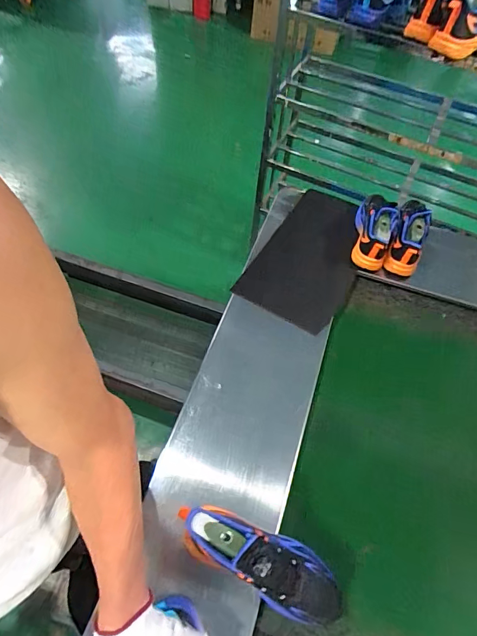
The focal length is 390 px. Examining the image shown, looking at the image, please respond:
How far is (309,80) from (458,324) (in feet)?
2.969

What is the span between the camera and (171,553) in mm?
661

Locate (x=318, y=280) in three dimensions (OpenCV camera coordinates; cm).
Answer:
(20.4, -9.4, 99.6)

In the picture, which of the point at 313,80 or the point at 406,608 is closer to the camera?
the point at 406,608

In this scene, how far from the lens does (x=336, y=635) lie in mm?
622

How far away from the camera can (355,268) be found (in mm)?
996

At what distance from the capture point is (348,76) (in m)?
1.284

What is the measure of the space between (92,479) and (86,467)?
1.9 centimetres

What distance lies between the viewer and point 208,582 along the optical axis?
63.7 centimetres

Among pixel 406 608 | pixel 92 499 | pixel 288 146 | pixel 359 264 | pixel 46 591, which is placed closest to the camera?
pixel 92 499

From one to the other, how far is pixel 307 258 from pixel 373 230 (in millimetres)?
177

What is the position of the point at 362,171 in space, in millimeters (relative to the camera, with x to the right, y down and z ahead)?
(456, -540, 1450)

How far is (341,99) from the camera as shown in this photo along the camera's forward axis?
127.6 cm

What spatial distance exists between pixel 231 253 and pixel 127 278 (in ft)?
2.290

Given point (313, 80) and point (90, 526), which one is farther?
point (313, 80)

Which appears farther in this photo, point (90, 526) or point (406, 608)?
point (406, 608)

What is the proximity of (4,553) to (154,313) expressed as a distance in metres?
1.086

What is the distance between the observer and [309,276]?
100.5 cm

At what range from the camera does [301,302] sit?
973 millimetres

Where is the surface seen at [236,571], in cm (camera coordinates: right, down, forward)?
(-0.3, 35.2, 54.7)

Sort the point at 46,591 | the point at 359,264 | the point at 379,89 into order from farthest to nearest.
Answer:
the point at 379,89
the point at 46,591
the point at 359,264

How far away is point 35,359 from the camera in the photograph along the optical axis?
9.38 inches

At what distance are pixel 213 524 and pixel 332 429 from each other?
1.209 ft
